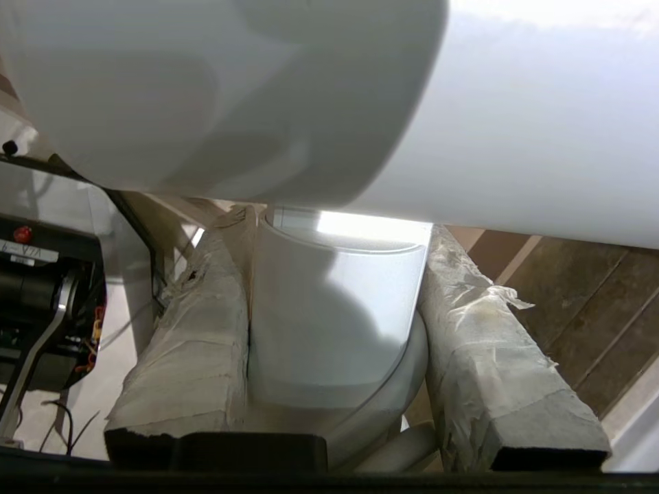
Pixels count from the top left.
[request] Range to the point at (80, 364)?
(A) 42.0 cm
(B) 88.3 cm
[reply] (B) 88.3 cm
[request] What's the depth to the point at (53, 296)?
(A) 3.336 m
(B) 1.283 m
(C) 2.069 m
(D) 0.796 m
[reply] (D) 0.796 m
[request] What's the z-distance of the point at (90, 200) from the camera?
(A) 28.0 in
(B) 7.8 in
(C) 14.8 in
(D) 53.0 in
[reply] (A) 28.0 in
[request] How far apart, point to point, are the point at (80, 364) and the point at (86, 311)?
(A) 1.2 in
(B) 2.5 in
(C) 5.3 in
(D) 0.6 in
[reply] (C) 5.3 in
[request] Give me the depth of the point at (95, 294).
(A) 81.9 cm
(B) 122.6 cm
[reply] (A) 81.9 cm
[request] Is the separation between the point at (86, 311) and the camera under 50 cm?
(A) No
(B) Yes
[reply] (A) No
